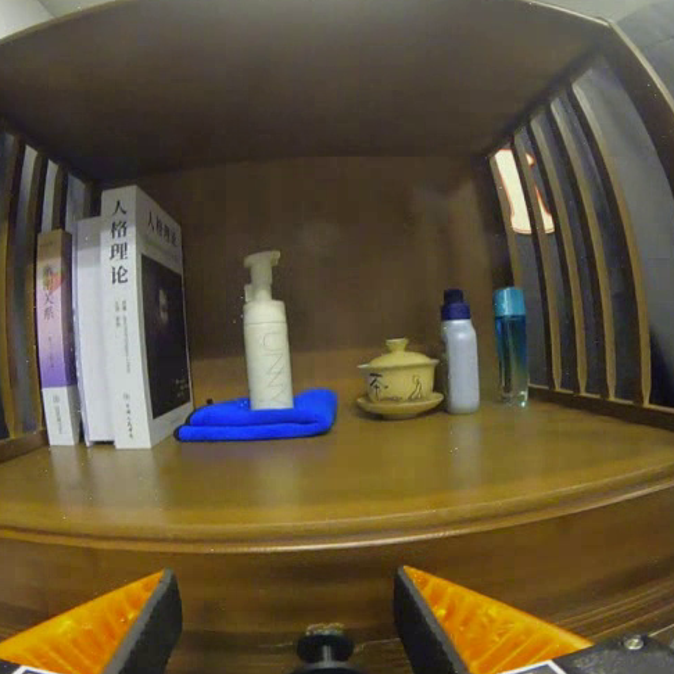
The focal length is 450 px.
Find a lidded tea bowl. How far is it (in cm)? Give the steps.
Location: (401, 379)
Edge pixels: (364, 379), (434, 379)
Size in pixels = 434 - 364 = 70 px
Actual size ≈ 7.1 cm
Distance = focal length * actual size / size in pixels = 450 * 7.1 / 70 = 45.6 cm
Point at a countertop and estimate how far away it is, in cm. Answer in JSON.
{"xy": [326, 479], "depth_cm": 26.6}
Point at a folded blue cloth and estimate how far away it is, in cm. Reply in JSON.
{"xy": [260, 418], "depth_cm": 39.7}
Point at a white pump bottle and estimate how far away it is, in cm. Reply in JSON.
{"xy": [269, 332], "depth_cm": 43.4}
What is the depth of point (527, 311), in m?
0.50
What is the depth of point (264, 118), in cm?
39.8
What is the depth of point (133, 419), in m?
0.38
